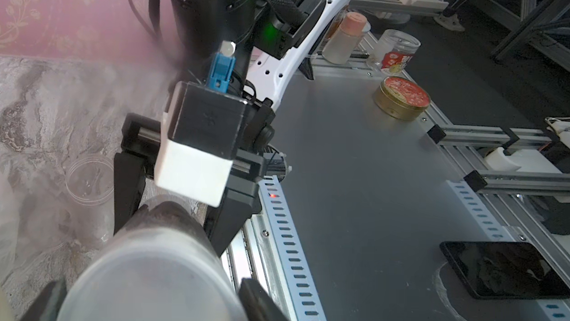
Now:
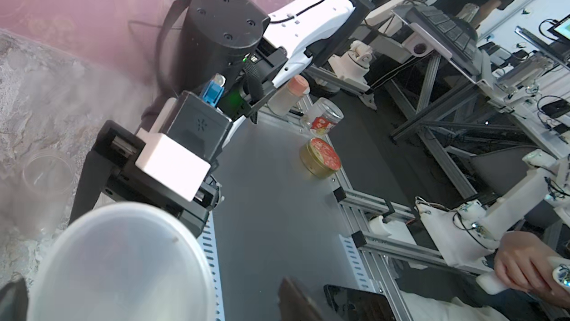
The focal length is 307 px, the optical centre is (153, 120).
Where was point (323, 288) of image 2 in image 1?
[440, 247]
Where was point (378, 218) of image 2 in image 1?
[497, 151]
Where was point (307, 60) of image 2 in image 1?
out of view
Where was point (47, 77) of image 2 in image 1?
[82, 89]
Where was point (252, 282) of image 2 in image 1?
[345, 254]
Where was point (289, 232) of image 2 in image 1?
[380, 189]
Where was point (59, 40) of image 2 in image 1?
[88, 51]
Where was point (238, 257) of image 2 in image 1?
[322, 229]
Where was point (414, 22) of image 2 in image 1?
out of view
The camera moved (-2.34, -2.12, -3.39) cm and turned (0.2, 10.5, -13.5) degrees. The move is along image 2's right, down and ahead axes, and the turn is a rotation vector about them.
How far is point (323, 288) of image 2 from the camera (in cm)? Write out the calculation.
Same point in image 1: (440, 247)
Lens distortion: small, but non-square pixels can throw off triangulation
Depth: about 59.1 cm
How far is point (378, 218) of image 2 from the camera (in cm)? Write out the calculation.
Same point in image 1: (497, 151)
Lens distortion: small, but non-square pixels can throw off triangulation
Depth: about 76.4 cm
